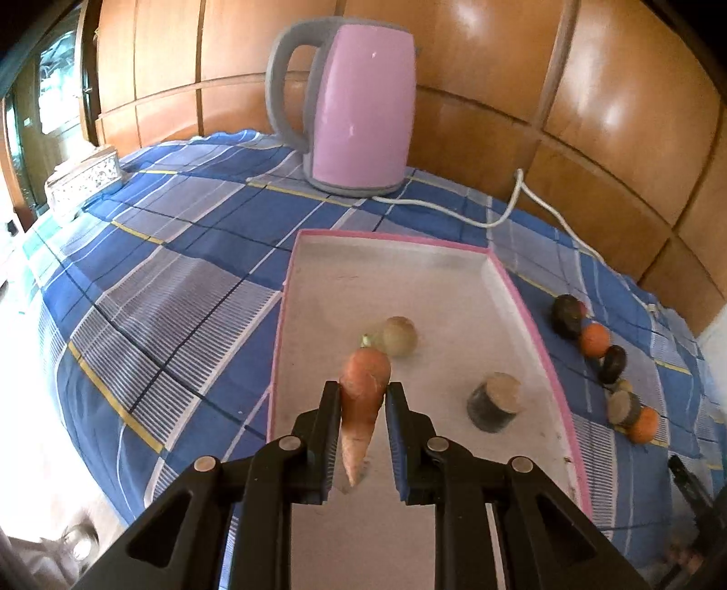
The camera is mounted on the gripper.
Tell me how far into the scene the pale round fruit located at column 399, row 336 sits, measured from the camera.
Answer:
In this image, the depth of the pale round fruit located at column 399, row 336 is roughly 18.3 cm.
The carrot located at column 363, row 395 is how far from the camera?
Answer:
The distance between the lens and the carrot located at column 363, row 395 is 10.5 cm.
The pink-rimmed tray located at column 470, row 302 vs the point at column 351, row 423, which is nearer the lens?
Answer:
Comparing how far the pink-rimmed tray located at column 470, row 302 and the point at column 351, row 423 are from the camera, the nearer is the point at column 351, row 423.
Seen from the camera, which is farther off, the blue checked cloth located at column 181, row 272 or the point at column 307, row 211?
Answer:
Depth comparison of the blue checked cloth located at column 181, row 272 and the point at column 307, row 211: the farther is the point at column 307, row 211.
